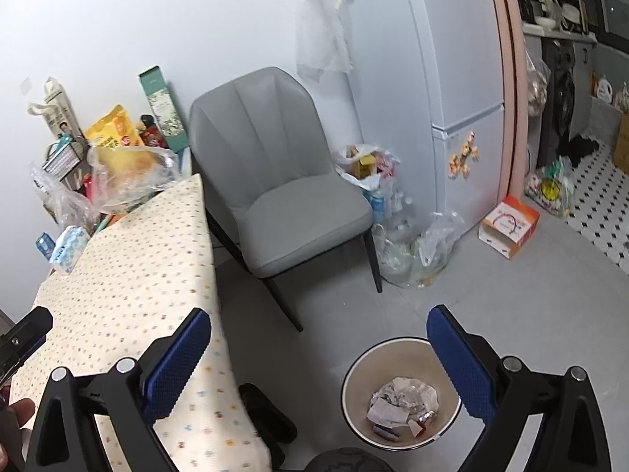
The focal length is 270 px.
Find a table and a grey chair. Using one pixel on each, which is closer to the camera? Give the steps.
Table: pixel (140, 281), depth ≈ 38.4 cm
Grey chair: pixel (282, 192), depth ≈ 103.3 cm
Compare the depths: 38.4 < 103.3
Closer to the camera: table
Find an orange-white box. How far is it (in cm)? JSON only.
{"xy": [509, 227], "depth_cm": 98.0}
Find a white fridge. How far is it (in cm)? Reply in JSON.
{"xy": [451, 80], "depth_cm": 68.9}
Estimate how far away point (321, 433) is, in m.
0.740
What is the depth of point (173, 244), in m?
0.433
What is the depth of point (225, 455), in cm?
17.5
